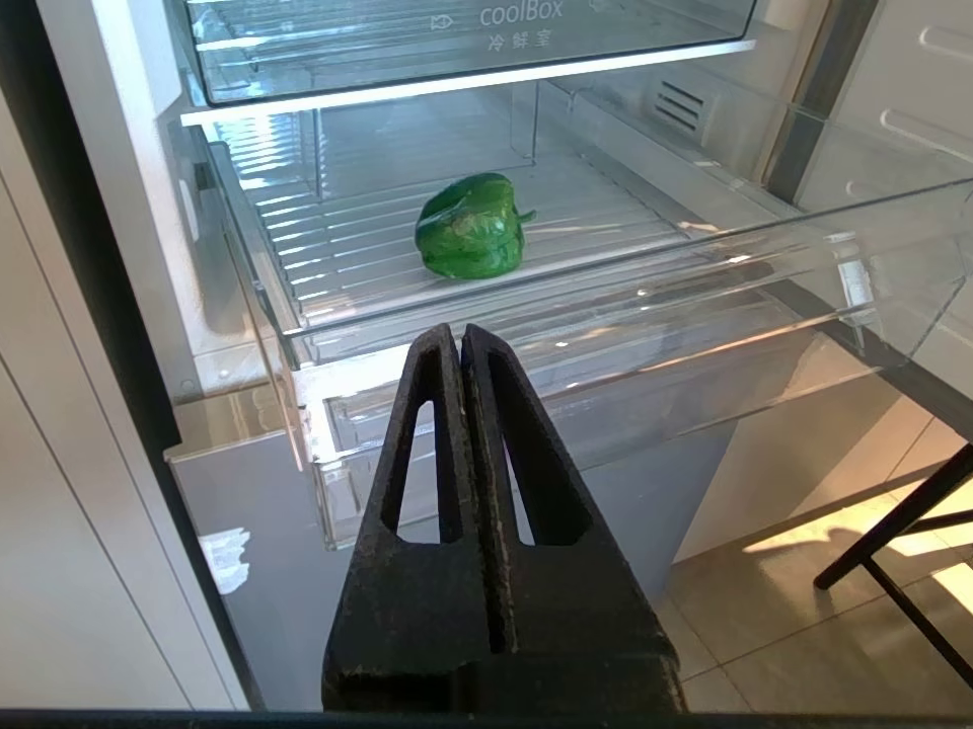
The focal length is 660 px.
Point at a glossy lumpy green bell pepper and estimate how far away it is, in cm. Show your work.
Location: (471, 228)
Edges: (422, 211), (525, 240)
Size in pixels = √((525 - 422)² + (240 - 211)²) = 107 px
Physical size ≈ 8.8 cm
Distance from the camera = focal length × physical size / size in pixels = 660 × 8.8 / 107 = 54.3 cm
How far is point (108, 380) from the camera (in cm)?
50.7
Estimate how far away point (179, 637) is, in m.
0.734
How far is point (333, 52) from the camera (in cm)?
45.0
